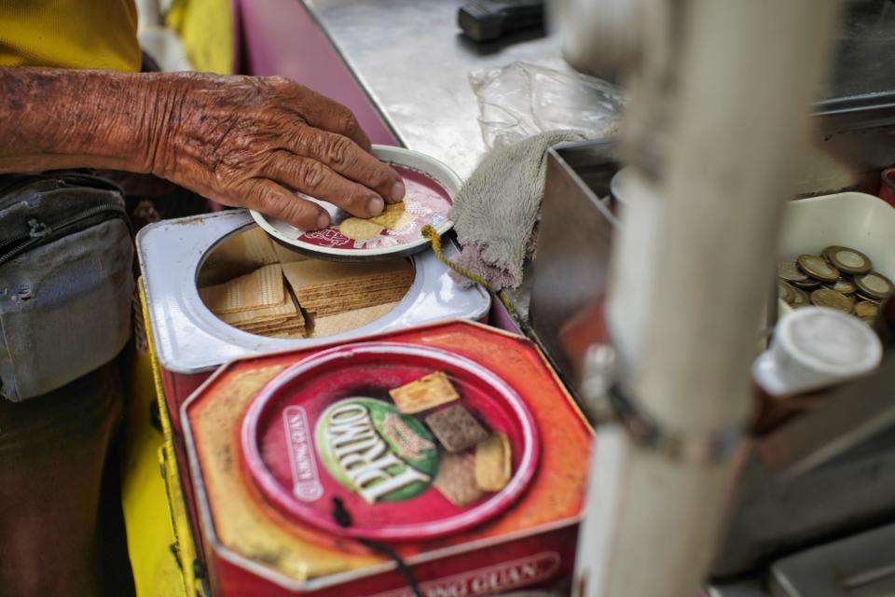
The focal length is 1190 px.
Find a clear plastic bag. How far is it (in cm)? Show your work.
Position in the image: (542, 104)
Opposite edges: (478, 100), (622, 105)
Size in pixels = √((622 - 478)² + (105 - 100)²) = 144 px
Physical size ≈ 12.2 cm
Depth = focal length × physical size / size in pixels = 1190 × 12.2 / 144 = 100.8 cm
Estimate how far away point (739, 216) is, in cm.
42.6
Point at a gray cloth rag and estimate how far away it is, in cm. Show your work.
Position in the image: (504, 209)
Opposite edges: (467, 284), (536, 134)
Size in pixels = √((536 - 467)² + (284 - 134)²) = 165 px
Physical size ≈ 10.5 cm
Depth = focal length × physical size / size in pixels = 1190 × 10.5 / 165 = 75.7 cm
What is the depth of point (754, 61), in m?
0.416
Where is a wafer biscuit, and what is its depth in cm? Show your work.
Position in the image: (347, 284)
Opposite edges: (290, 286), (412, 281)
Size in pixels = √((412 - 290)² + (286 - 281)²) = 122 px
Physical size ≈ 8.4 cm
Depth = focal length × physical size / size in pixels = 1190 × 8.4 / 122 = 81.9 cm
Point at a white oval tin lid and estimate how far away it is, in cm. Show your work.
Position in the image: (391, 226)
Opposite edges: (288, 246), (460, 185)
Size in pixels = √((460 - 288)² + (246 - 185)²) = 182 px
Physical size ≈ 12.7 cm
Depth = focal length × physical size / size in pixels = 1190 × 12.7 / 182 = 83.0 cm
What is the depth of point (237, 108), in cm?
85.7
